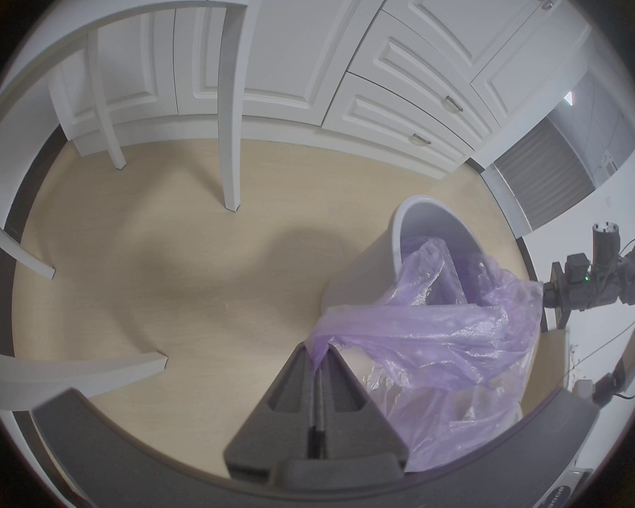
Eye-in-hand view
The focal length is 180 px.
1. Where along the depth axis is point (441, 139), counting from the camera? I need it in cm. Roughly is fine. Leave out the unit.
56
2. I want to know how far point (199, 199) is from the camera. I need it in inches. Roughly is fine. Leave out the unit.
14
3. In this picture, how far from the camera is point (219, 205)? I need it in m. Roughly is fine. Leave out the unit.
0.36
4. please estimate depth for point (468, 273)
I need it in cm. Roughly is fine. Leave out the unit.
23
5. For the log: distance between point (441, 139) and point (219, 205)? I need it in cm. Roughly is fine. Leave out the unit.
84
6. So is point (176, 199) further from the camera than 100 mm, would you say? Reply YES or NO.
YES
